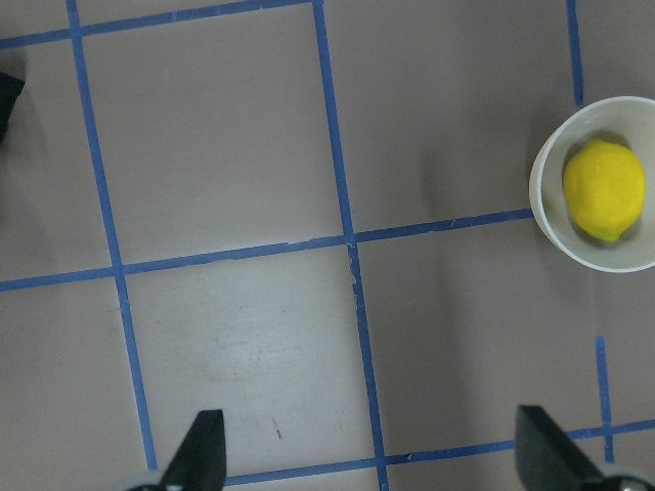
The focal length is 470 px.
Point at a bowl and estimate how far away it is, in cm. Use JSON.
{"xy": [619, 120], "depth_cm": 43.0}
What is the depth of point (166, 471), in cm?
11.3
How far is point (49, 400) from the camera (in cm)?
49.9
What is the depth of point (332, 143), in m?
0.473
